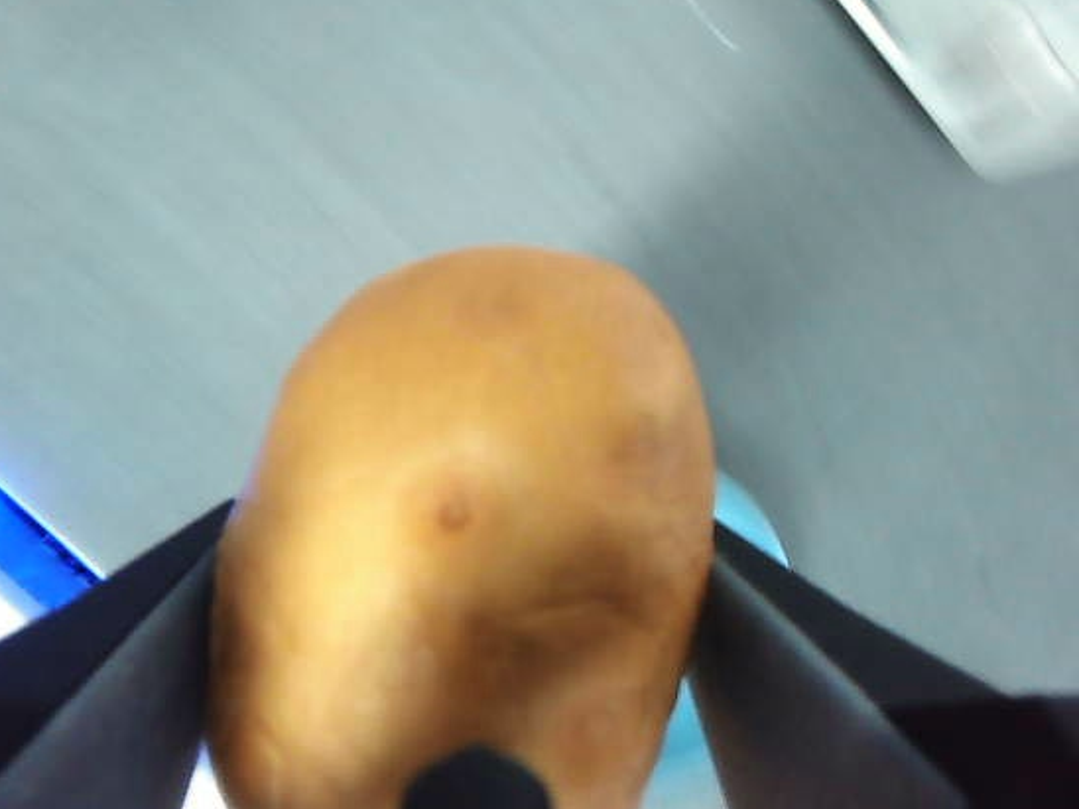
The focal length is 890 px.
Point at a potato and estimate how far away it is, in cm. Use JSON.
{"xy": [463, 554], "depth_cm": 8.3}
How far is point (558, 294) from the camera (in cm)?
9.7
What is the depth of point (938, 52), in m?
0.365
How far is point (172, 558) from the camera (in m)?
0.106
